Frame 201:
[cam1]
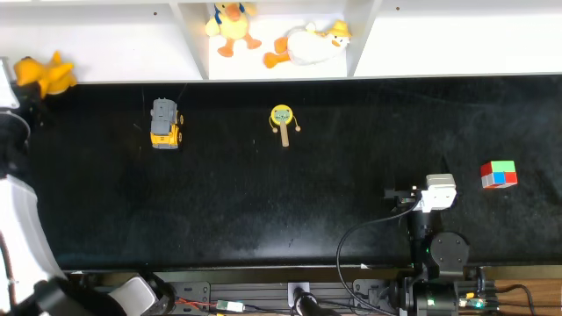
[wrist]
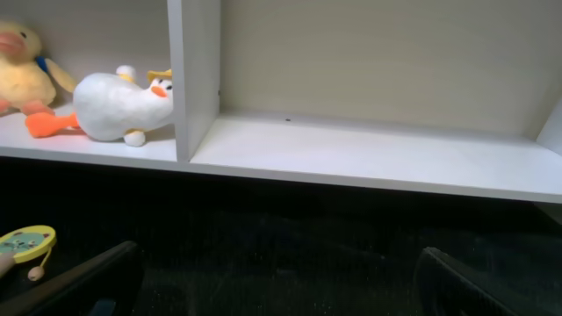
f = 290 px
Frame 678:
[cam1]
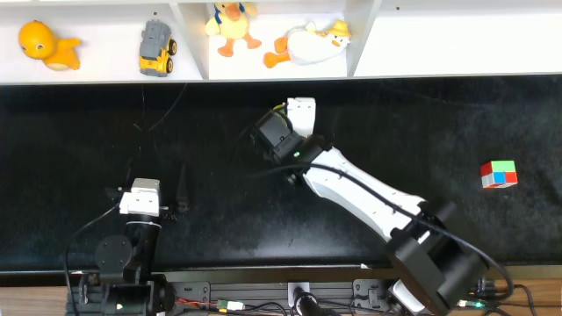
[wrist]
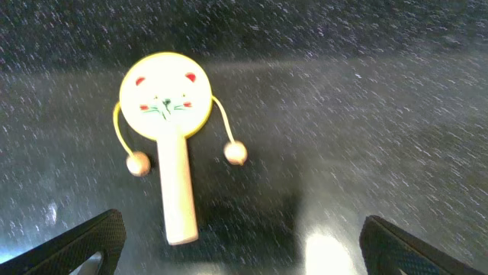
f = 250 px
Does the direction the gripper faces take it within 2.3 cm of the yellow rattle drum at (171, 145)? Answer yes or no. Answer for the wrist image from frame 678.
No
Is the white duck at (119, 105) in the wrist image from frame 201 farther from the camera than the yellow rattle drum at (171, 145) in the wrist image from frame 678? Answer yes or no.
Yes
